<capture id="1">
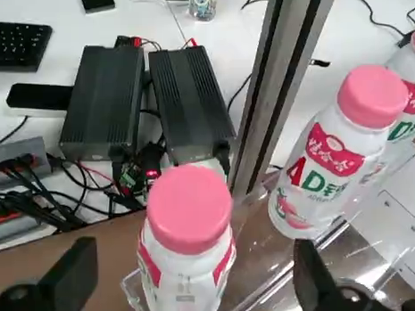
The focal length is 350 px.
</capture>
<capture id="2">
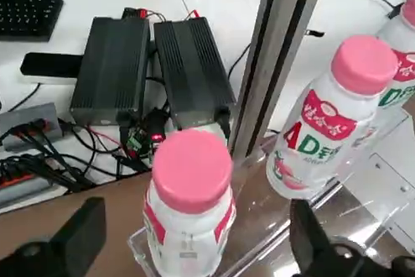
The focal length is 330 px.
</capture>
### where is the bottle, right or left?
right

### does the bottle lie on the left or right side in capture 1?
right

